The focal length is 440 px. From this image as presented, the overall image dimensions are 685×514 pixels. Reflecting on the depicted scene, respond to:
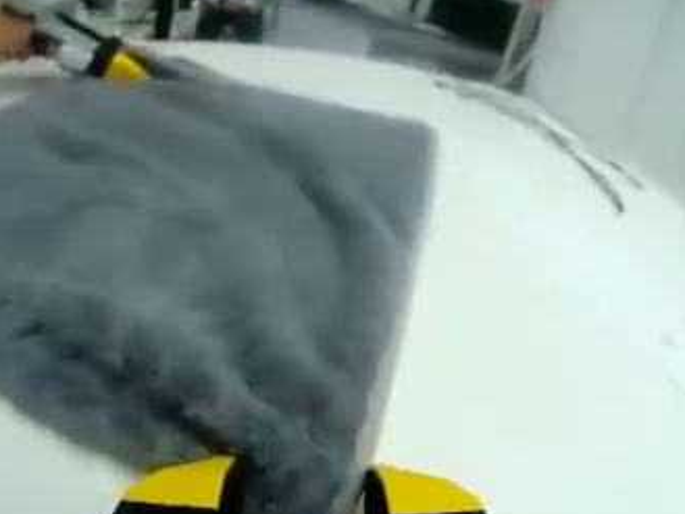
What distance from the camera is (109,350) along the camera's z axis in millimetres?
119

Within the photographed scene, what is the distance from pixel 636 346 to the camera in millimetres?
233

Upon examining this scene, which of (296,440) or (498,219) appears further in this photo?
(498,219)

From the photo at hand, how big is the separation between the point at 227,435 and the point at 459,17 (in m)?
3.758

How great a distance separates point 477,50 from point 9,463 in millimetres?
2706

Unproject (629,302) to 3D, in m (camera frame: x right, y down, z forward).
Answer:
(0.214, 0.032, 0.277)

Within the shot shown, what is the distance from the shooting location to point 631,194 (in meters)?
0.554

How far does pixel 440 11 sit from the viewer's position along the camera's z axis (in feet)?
11.019

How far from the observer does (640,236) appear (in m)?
0.408

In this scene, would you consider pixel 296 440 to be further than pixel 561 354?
No

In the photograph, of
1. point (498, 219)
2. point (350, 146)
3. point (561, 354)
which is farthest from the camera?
point (498, 219)

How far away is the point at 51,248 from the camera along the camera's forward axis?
14.4 centimetres

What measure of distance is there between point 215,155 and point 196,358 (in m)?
0.139

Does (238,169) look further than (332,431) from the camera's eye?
Yes

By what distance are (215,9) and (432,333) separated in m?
3.325

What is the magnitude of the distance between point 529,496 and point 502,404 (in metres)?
0.043

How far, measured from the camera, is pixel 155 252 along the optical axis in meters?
0.158

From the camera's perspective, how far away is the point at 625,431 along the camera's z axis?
0.171 m

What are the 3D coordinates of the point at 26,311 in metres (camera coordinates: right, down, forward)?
(-0.106, 0.018, 0.121)

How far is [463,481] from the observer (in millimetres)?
136

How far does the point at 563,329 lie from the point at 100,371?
22.6 centimetres

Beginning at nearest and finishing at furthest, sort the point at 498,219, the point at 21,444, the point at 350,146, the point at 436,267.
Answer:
the point at 21,444
the point at 436,267
the point at 350,146
the point at 498,219

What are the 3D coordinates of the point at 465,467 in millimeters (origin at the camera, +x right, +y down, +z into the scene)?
(45, 74, 141)
